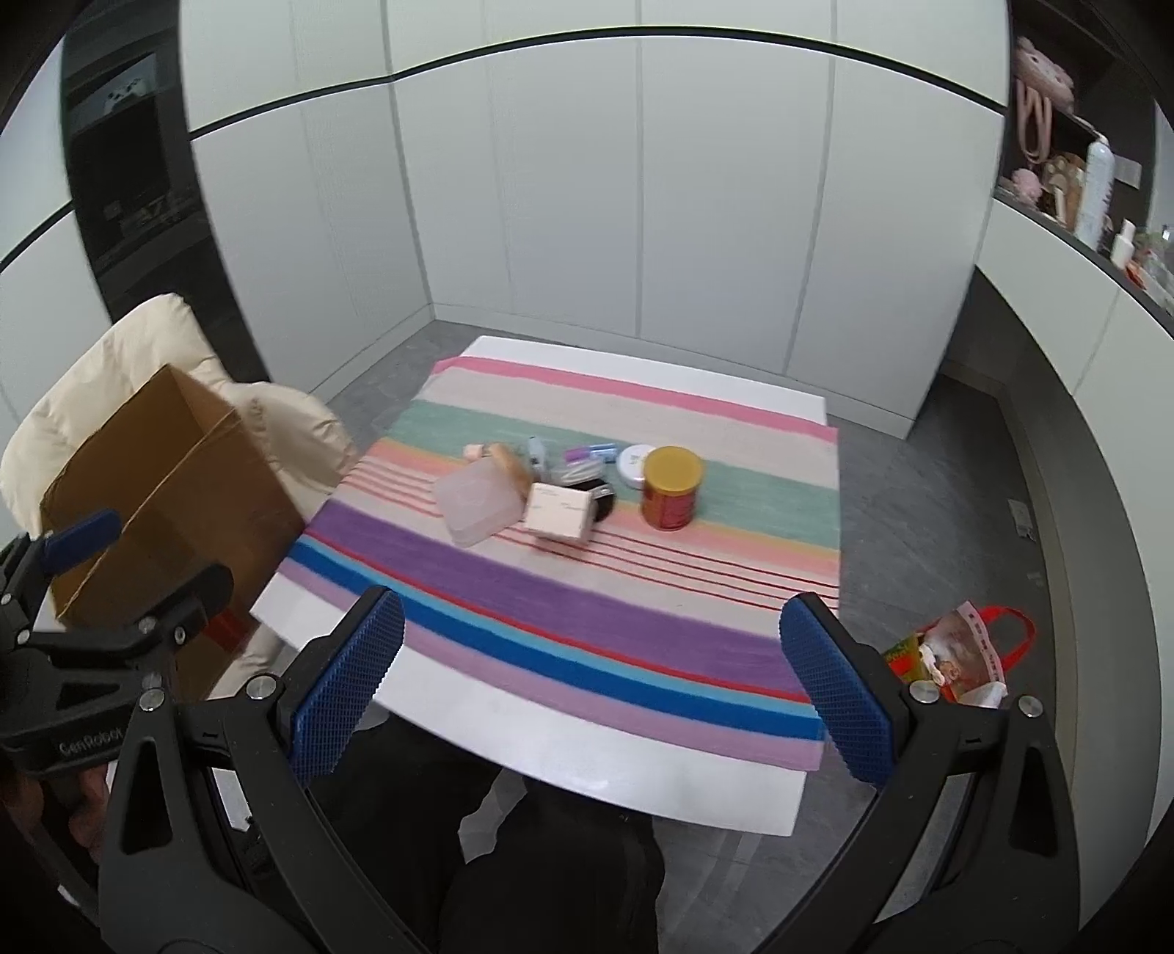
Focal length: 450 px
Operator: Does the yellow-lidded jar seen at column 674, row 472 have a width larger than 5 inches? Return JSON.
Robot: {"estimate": false}
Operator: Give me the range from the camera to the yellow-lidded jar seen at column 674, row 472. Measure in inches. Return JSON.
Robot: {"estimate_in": 15.9}
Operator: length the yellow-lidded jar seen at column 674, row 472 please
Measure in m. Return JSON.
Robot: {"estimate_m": 0.080}
